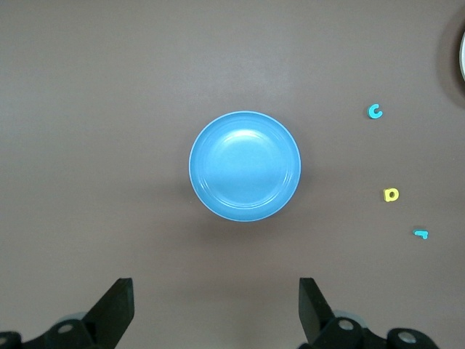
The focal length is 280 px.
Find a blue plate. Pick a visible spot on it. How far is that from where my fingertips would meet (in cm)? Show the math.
Where the fingertips would meet: pixel (217, 284), depth ≈ 16.4 cm
Blue plate: pixel (244, 160), depth ≈ 51.5 cm
Forward = object depth − fingertip depth = 51.5 − 16.4 = 35.1 cm
Right of the fingertips ≈ 2.8 cm
Down from the fingertips ≈ -9.4 cm
Total distance = √(forward² + right² + down²) = √(35.1² + 2.8² + (-9.4)²) = 36.4 cm
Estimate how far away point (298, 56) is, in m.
0.486
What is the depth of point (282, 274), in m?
0.559
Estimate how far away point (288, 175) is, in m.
0.511
